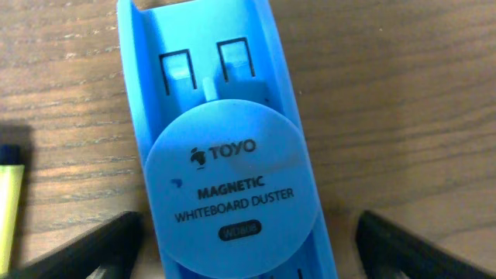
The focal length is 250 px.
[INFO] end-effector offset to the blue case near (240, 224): Left by 0 centimeters, then up by 2 centimeters, then back by 2 centimeters.
